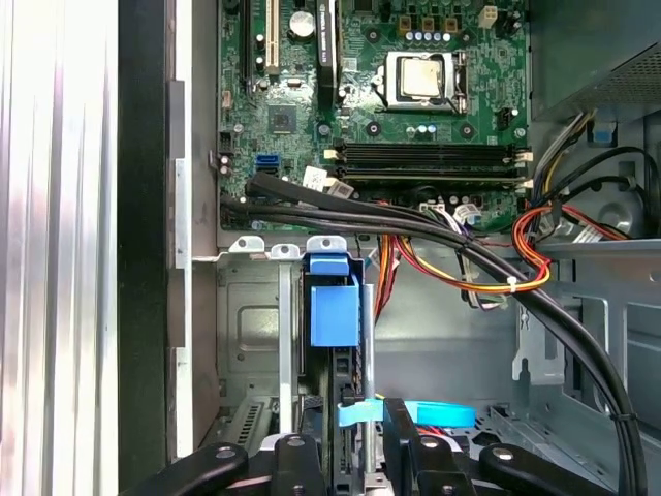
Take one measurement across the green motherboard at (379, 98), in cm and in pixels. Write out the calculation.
Actual size ≈ 24.8 cm
Endpoints: (218, 98), (527, 98)
Size in the image = 527 − 218 = 309 px
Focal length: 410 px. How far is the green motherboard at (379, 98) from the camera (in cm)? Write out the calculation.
Depth = focal length × actual size / size in the image = 410 × 24.8 / 309 = 32.9 cm
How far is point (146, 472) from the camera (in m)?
0.156
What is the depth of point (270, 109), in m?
0.318
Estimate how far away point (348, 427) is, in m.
0.182
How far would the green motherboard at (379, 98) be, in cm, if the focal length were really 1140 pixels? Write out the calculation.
Depth = focal length × actual size / size in the image = 1140 × 24.8 / 309 = 91.5 cm
